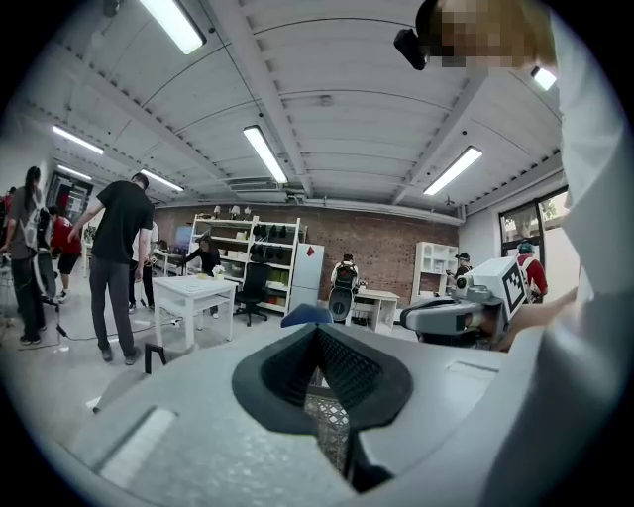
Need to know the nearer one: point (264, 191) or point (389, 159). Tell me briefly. Point (389, 159) is nearer the lens.
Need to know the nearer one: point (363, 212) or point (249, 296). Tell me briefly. Point (249, 296) is nearer the lens.
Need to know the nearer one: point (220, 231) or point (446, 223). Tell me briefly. Point (446, 223) is nearer the lens.
